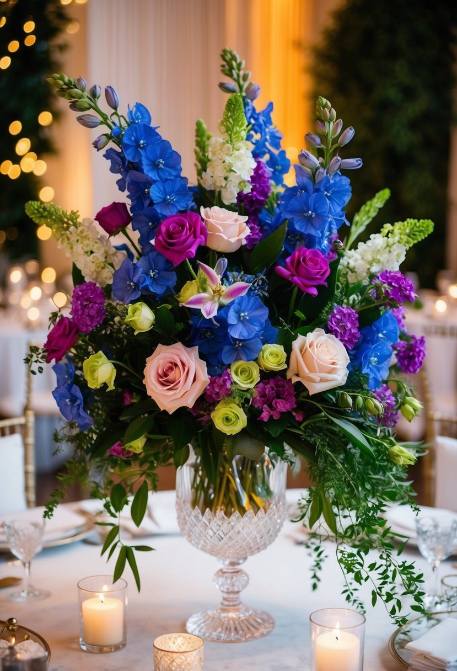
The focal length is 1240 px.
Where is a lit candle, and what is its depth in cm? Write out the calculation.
Position in the image: (102, 621)
Opposite edges: (102, 594), (102, 645)
Span in the image = 645 - 594 = 51 px
Physical span ≈ 6.2 cm
Depth = focal length × physical span / span in the image = 1240 × 6.2 / 51 = 150.7 cm
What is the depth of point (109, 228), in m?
1.526
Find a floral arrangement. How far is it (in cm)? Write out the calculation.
Position in the image: (239, 326)
Opposite edges: (111, 89), (400, 621)
Span in the image = √((400 - 111)² + (621 - 89)²) = 605 px
Physical span ≈ 72.2 cm
Depth = focal length × physical span / span in the image = 1240 × 72.2 / 605 = 148.0 cm
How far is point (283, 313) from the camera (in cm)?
153.1
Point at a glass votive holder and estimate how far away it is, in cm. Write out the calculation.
Position in the image: (102, 613)
Opposite edges: (102, 575), (102, 651)
Span in the image = 651 - 575 = 76 px
Physical span ≈ 9.2 cm
Depth = focal length × physical span / span in the image = 1240 × 9.2 / 76 = 150.1 cm
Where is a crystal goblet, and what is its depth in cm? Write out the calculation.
Position in the image: (435, 548)
Opposite edges: (432, 606), (437, 518)
Span in the image = √((437 - 432)² + (606 - 518)²) = 88 px
Physical span ≈ 11.8 cm
Depth = focal length × physical span / span in the image = 1240 × 11.8 / 88 = 166.3 cm
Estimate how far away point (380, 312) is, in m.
1.517
